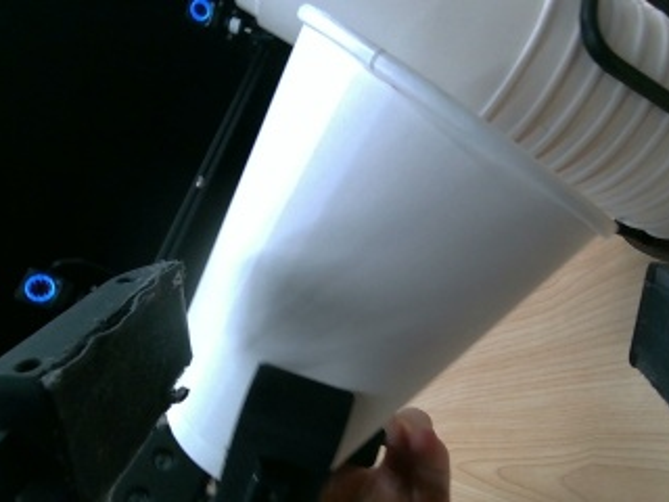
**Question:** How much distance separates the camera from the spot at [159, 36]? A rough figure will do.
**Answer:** 134 centimetres

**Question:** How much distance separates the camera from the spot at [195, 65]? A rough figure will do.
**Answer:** 136 centimetres

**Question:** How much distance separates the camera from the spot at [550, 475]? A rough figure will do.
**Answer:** 25 centimetres

